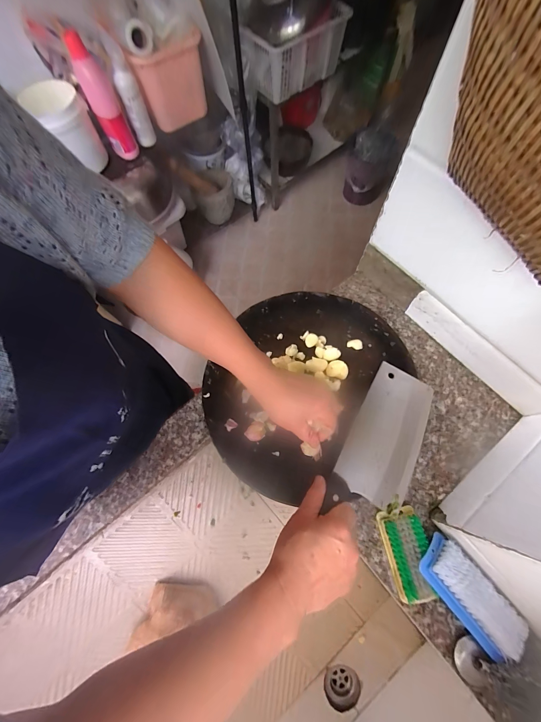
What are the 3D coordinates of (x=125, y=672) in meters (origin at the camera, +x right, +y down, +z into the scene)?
(-0.113, 0.241, 0.220)

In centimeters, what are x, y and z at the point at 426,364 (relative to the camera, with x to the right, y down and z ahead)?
(25.8, 0.5, 46.9)

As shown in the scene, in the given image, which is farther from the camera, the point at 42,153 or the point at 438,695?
the point at 438,695

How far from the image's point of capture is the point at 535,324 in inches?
14.37

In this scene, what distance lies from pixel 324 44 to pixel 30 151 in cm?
124.4

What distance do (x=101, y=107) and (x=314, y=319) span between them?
905 millimetres

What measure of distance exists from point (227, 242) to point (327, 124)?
3.040ft

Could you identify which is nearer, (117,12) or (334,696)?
(334,696)

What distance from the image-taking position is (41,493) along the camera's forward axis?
207 millimetres

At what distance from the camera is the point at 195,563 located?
44.1 cm

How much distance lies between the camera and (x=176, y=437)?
439mm

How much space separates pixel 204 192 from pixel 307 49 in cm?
58.7

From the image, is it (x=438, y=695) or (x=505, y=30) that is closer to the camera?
(x=505, y=30)

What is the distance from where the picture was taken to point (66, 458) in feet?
0.701

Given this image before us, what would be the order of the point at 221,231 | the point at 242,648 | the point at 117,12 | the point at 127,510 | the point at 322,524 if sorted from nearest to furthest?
the point at 242,648 → the point at 322,524 → the point at 127,510 → the point at 117,12 → the point at 221,231

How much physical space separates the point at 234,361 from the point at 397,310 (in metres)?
0.330

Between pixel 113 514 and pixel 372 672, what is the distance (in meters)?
0.507

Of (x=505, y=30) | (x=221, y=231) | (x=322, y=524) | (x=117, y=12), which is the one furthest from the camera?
(x=221, y=231)

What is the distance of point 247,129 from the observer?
1.129 meters

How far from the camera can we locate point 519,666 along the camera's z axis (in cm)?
30.7

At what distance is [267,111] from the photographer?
1102 mm

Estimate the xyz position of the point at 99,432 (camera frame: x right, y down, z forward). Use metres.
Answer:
(-0.144, 0.061, 0.239)

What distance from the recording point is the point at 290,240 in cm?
142.2
